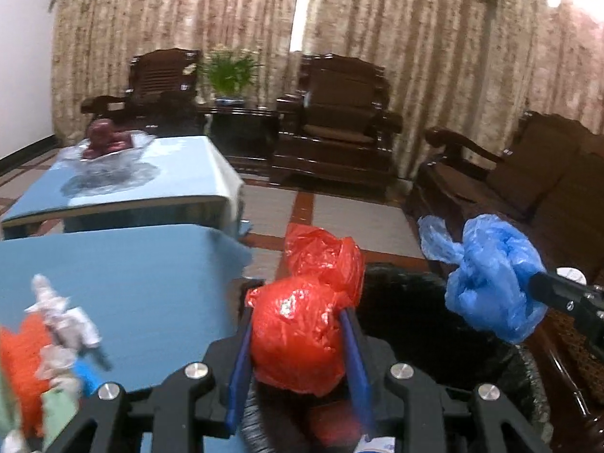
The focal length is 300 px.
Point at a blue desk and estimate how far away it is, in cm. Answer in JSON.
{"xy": [144, 286], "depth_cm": 33.7}
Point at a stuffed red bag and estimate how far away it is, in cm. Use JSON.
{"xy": [298, 333], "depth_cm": 10.4}
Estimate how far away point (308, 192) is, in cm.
198.1
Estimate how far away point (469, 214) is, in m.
1.07
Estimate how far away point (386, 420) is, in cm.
6.3
